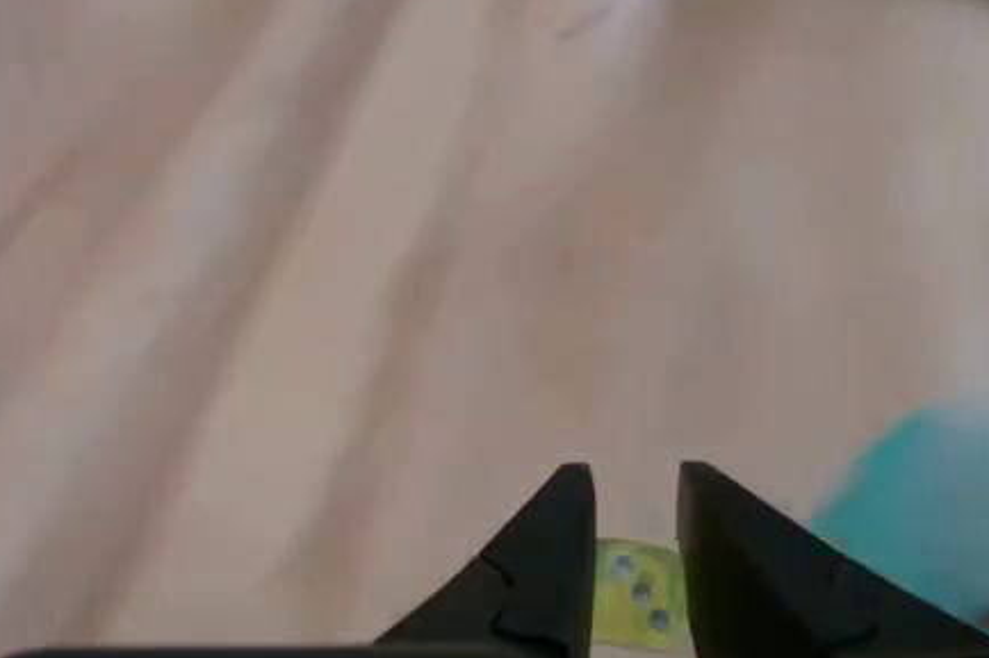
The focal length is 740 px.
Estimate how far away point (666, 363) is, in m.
0.226
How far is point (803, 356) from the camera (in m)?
0.240
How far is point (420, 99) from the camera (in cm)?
25.9
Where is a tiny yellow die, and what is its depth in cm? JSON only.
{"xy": [630, 593], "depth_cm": 18.6}
